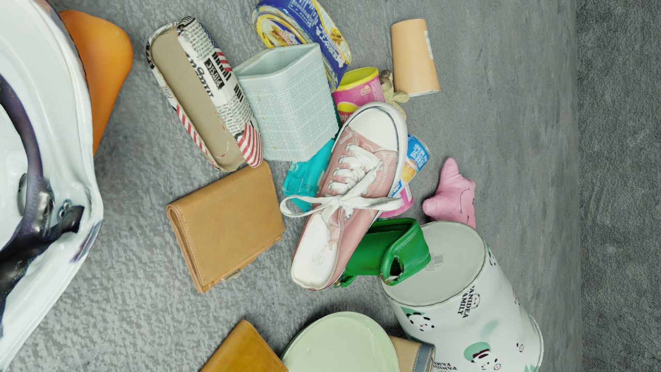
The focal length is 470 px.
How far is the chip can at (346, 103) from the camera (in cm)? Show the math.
Edge pixels: (351, 70), (409, 208)
True size across the view ≈ 21.7 cm
Apparent size = √((409 − 351)² + (208 − 70)²) = 150 px
Distance = focal length × true size ÷ apparent size = 470 × 21.7 ÷ 150 = 68.0 cm
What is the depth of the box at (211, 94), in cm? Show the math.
Edge pixels: (169, 23), (255, 167)
True size across the view ≈ 16.9 cm
Apparent size = √((255 − 169)² + (167 − 23)²) = 168 px
Distance = focal length × true size ÷ apparent size = 470 × 16.9 ÷ 168 = 47.3 cm
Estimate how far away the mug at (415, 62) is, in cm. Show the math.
Edge pixels: (402, 20), (418, 96)
True size across the view ≈ 13.1 cm
Apparent size = √((418 − 402)² + (96 − 20)²) = 78 px
Distance = focal length × true size ÷ apparent size = 470 × 13.1 ÷ 78 = 78.9 cm
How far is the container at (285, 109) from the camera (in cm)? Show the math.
Edge pixels: (274, 48), (301, 161)
True size across the view ≈ 13.5 cm
Apparent size = √((301 − 274)² + (161 − 48)²) = 116 px
Distance = focal length × true size ÷ apparent size = 470 × 13.5 ÷ 116 = 54.7 cm
